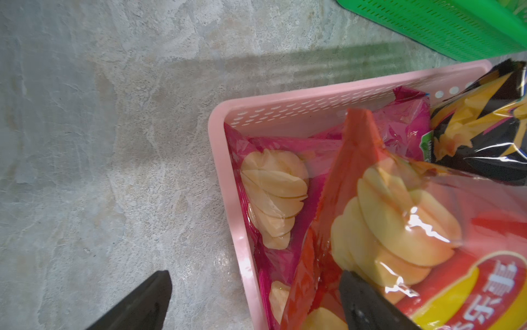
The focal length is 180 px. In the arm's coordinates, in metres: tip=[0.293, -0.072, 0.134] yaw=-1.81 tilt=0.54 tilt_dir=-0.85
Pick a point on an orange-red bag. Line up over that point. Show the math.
Orange-red bag: pixel (420, 225)
Where the gripper would land: (239, 244)
Offset right in the image ≈ 0.058 m
Offset up in the image ≈ 0.031 m
Image right, in the arm's axes = (cos(yaw), sin(yaw)) = (cos(-1.81), sin(-1.81)) = (-0.237, -0.972)
Image up, in the arm's axes = (-sin(yaw), cos(yaw)) = (0.972, -0.237)
Move = offset right · image right + offset up · image up = 0.058 · (-0.237, -0.972) + 0.031 · (0.972, -0.237) = (0.016, -0.064) m
Target = tip + move = (0.293, -0.072) + (0.016, -0.064) = (0.309, -0.136) m
Length of the move = √(0.016² + (-0.064)²) = 0.066 m
Already lined up (within 0.02 m)? 0.066 ≥ 0.02, so no
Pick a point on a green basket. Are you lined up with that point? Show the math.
Green basket: pixel (471, 30)
Where the gripper would land: (239, 244)
Offset right in the image ≈ 0.306 m
Offset up in the image ≈ 0.214 m
Image right, in the arm's axes = (cos(yaw), sin(yaw)) = (cos(-1.81), sin(-1.81)) = (-0.237, -0.972)
Image up, in the arm's axes = (-sin(yaw), cos(yaw)) = (0.972, -0.237)
Move = offset right · image right + offset up · image up = 0.306 · (-0.237, -0.972) + 0.214 · (0.972, -0.237) = (0.135, -0.348) m
Target = tip + move = (0.293, -0.072) + (0.135, -0.348) = (0.428, -0.420) m
Length of the move = √(0.135² + (-0.348)²) = 0.373 m
Lined up (within 0.02 m)? 0.373 ≥ 0.02, so no
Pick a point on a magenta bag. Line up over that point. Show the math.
Magenta bag: pixel (403, 118)
Where the gripper would land: (239, 244)
Offset right in the image ≈ 0.160 m
Offset up in the image ≈ 0.096 m
Image right, in the arm's axes = (cos(yaw), sin(yaw)) = (cos(-1.81), sin(-1.81)) = (-0.237, -0.972)
Image up, in the arm's axes = (-sin(yaw), cos(yaw)) = (0.972, -0.237)
Move = offset right · image right + offset up · image up = 0.160 · (-0.237, -0.972) + 0.096 · (0.972, -0.237) = (0.055, -0.178) m
Target = tip + move = (0.293, -0.072) + (0.055, -0.178) = (0.348, -0.250) m
Length of the move = √(0.055² + (-0.178)²) = 0.186 m
Already lined up (within 0.02 m)? 0.186 ≥ 0.02, so no
